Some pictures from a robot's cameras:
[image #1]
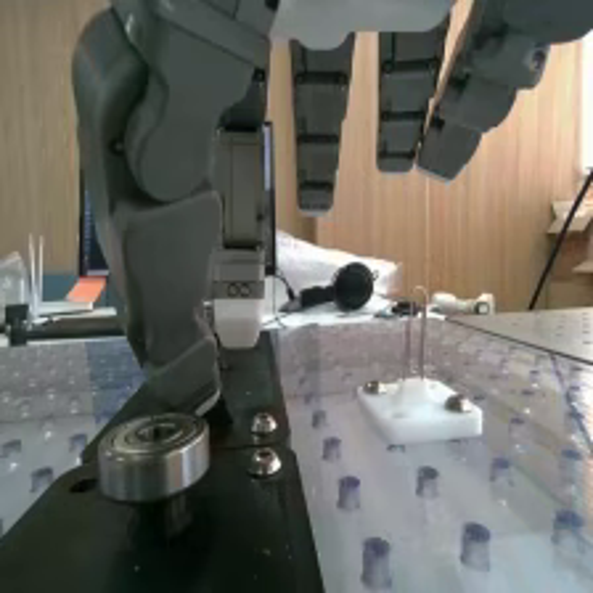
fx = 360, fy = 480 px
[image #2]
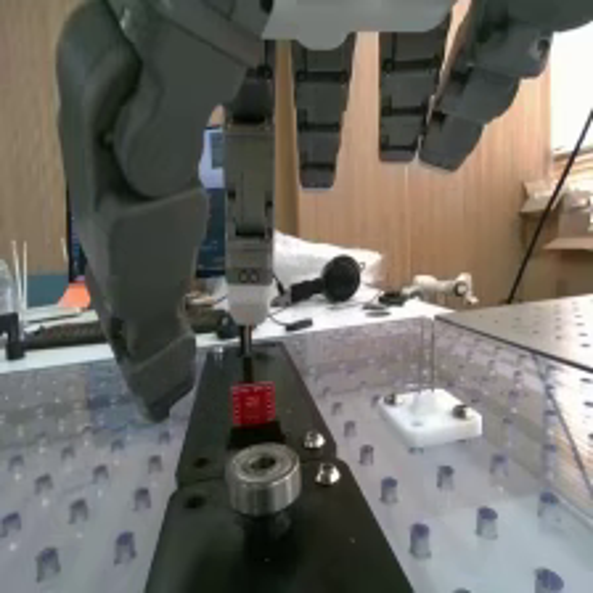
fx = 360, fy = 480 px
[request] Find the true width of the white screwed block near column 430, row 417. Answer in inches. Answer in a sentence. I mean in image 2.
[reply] Width-wise, the white screwed block near column 430, row 417 comes in at 1.0 inches.
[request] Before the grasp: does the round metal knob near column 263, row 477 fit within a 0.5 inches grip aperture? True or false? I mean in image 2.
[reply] false
